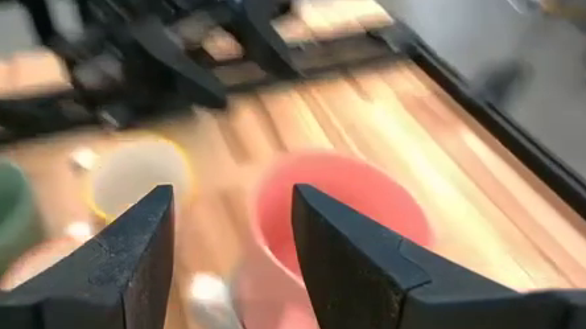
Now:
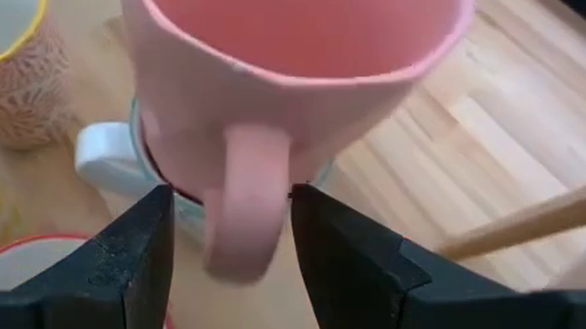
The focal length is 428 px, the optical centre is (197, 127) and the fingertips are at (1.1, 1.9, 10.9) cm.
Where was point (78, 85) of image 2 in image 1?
[190, 237]
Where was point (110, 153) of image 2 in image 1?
[208, 298]
